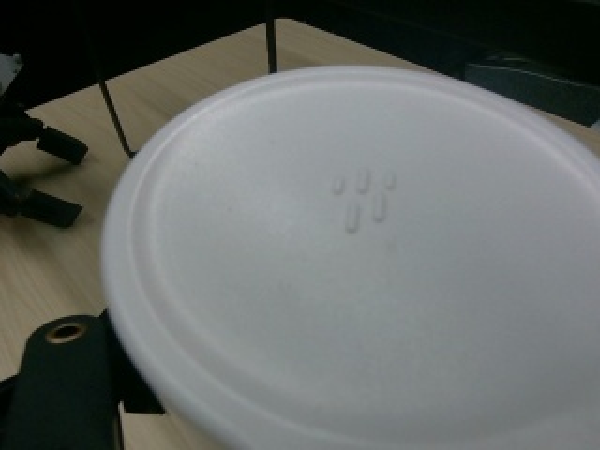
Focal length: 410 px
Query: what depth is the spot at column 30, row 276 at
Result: 0.297 m or so.
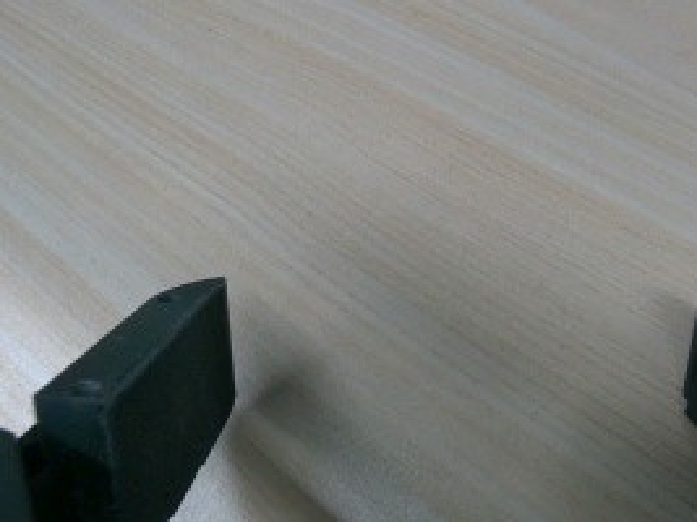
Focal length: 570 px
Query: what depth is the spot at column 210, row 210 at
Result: 0.161 m or so.
